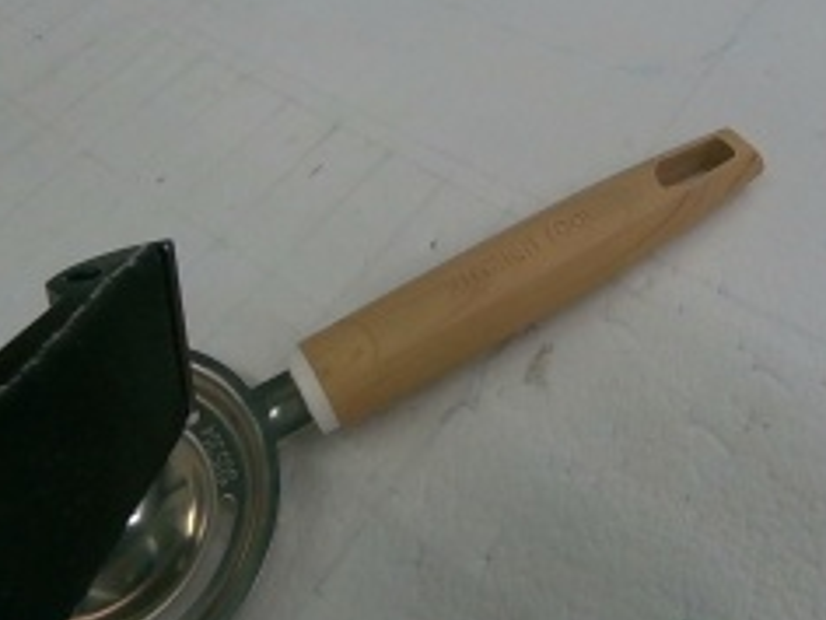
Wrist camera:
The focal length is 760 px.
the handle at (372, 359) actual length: 0.118 m
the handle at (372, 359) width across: 0.019 m
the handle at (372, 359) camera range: 0.154 m
